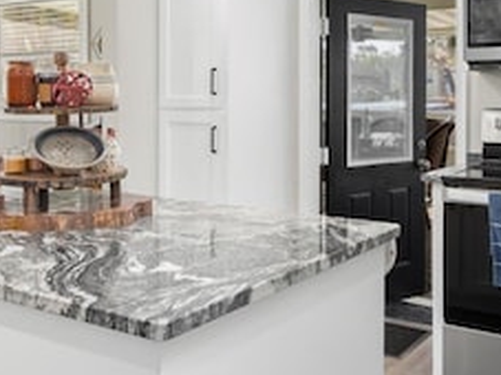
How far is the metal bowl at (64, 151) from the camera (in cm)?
183.0
